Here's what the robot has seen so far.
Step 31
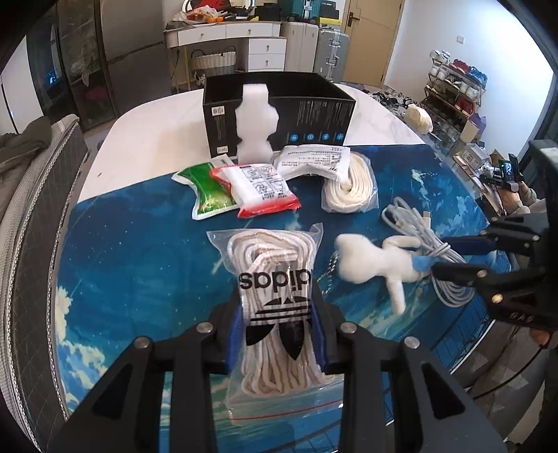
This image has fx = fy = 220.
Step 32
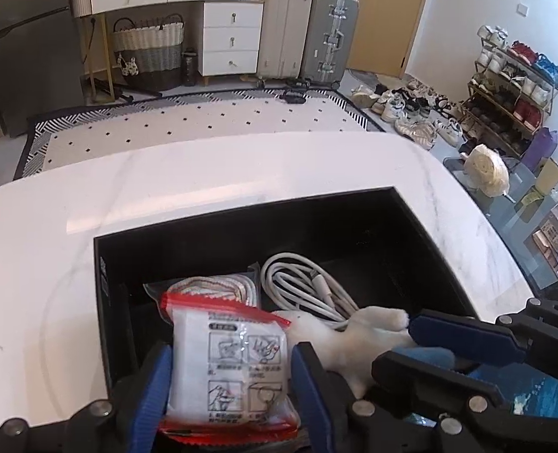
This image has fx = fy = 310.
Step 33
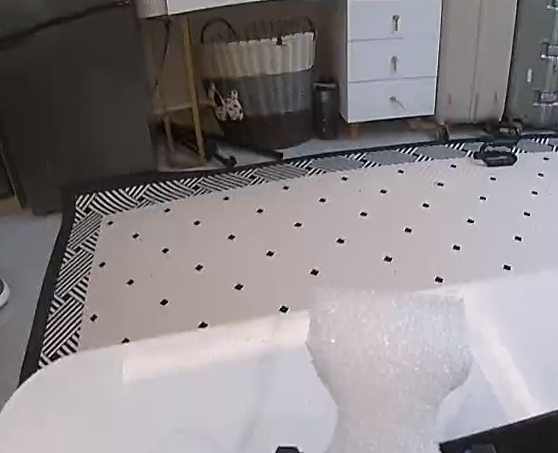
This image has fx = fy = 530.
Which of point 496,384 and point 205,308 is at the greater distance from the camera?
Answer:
point 205,308
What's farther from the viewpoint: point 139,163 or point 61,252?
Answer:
point 139,163
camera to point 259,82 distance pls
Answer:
1795 mm
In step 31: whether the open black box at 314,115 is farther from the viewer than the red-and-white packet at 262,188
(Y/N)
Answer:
Y
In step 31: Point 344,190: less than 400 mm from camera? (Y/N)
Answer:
Y
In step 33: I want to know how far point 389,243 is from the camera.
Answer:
1368 mm
